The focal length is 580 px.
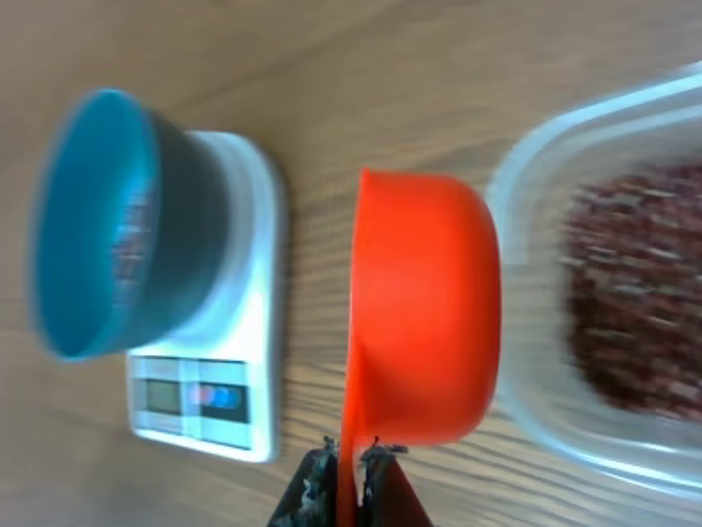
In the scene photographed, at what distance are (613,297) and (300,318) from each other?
0.203 metres

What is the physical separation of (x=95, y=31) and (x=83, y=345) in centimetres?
43.8

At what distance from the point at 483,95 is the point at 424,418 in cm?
23.3

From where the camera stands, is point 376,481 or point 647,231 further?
point 647,231

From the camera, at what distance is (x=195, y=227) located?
0.326 metres

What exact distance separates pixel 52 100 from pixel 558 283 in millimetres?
699

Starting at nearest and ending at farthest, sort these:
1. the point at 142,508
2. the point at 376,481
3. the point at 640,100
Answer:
1. the point at 376,481
2. the point at 640,100
3. the point at 142,508

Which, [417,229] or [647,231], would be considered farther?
[647,231]

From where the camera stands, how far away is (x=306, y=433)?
1.150ft

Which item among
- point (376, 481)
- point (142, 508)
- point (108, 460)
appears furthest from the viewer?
point (108, 460)

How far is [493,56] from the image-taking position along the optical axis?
298 millimetres

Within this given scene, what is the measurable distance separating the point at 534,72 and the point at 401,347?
0.225 meters

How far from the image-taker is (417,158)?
32.2cm

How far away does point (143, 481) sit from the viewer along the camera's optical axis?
46.4 centimetres

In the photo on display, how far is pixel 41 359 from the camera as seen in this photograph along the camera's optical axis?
630 mm

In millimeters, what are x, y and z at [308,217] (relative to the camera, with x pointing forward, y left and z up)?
(376, 27, 30)

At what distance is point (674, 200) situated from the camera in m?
0.199

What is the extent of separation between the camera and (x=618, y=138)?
0.188 meters

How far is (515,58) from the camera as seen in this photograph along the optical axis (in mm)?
289

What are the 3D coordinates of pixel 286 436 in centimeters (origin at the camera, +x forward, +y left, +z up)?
(36.1, 4.0, -10.8)

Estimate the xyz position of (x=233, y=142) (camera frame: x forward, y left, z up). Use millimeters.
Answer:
(393, 79, 82)

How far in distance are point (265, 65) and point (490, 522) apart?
13.36 inches
